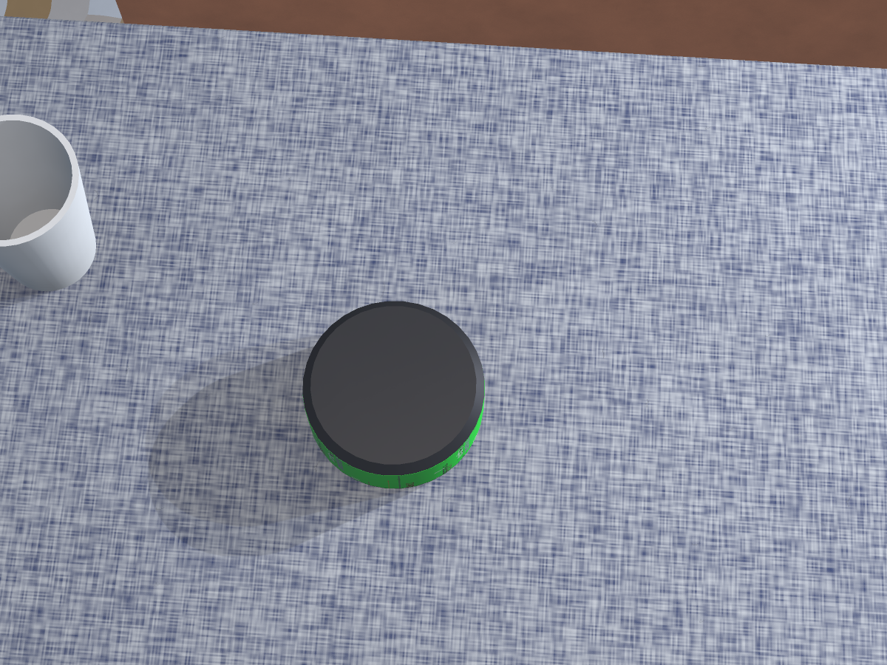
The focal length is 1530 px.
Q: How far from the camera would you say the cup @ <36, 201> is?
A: 76.3cm
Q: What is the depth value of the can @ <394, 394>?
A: 70.7cm
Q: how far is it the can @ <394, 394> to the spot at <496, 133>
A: 16.3cm
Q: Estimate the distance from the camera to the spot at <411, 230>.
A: 77.2cm
